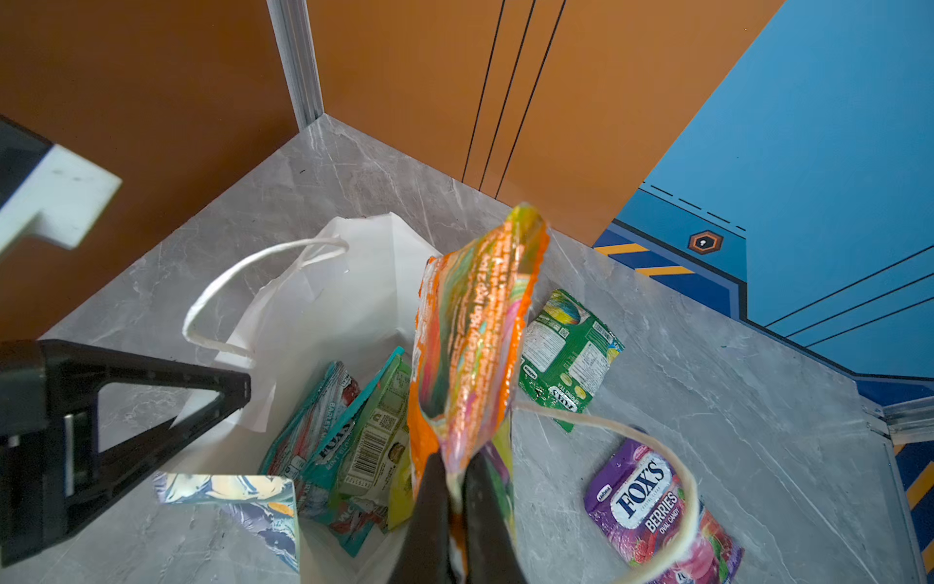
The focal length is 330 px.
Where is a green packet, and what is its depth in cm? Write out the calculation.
Position in the image: (572, 347)
Edges: (533, 398), (594, 315)
Span in the image = sqrt((594 - 533)^2 + (398 - 315)^2) = 103 px
Real span: about 15.4 cm
Distance from the camera = focal length * real span / span in the image = 330 * 15.4 / 103 = 49.3 cm
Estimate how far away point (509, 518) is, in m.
0.09
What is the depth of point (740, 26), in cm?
34.2
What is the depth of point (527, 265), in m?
0.09
